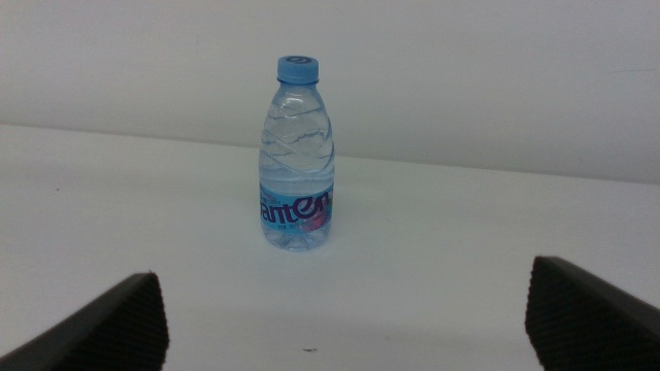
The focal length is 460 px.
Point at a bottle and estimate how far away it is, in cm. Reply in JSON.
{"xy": [296, 154], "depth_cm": 35.8}
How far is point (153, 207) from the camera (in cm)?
46.0
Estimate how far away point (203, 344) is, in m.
0.32
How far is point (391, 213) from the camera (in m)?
0.48
